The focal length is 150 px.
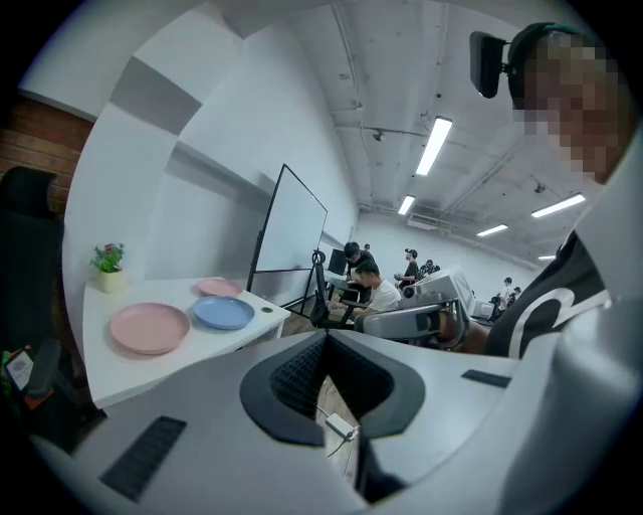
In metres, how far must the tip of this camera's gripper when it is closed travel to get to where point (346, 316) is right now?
1.42

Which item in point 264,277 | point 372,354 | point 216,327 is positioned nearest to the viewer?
point 372,354

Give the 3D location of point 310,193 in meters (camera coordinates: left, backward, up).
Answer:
(0.153, -1.623, 0.700)

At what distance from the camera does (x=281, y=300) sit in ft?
7.14

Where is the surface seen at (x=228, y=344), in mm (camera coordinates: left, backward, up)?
(305, -394, -281)

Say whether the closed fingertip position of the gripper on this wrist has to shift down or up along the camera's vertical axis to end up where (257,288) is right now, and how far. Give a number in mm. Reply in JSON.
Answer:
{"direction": "down", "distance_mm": 313}

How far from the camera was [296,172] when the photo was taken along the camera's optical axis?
1.53m

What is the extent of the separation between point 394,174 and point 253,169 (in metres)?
3.31

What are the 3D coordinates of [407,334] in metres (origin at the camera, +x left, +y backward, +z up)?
(-0.083, -0.131, -0.079)

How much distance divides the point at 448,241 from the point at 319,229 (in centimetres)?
493.3

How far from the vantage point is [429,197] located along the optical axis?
3.57m

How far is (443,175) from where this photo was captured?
2526mm

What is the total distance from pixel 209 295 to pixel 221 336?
294 mm

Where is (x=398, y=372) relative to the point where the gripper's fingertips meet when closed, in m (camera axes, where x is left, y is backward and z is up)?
(-0.022, 0.061, 0.006)

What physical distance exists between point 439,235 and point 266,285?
18.225 feet

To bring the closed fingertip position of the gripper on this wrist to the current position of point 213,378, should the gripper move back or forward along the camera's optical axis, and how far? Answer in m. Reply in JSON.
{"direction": "back", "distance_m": 0.066}

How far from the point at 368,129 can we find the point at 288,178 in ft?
5.30

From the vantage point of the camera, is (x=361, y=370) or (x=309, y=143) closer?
(x=361, y=370)

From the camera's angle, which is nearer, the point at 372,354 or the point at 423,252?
the point at 372,354

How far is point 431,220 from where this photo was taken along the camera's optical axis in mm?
4371

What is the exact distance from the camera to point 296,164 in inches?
58.50

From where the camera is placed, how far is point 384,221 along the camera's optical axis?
513.2cm

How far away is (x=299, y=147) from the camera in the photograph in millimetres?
1437

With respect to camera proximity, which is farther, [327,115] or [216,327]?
[327,115]

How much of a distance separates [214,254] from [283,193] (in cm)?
75.3

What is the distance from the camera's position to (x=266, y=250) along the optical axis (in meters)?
1.18

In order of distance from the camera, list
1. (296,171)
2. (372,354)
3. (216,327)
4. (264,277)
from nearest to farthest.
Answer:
1. (372,354)
2. (216,327)
3. (296,171)
4. (264,277)
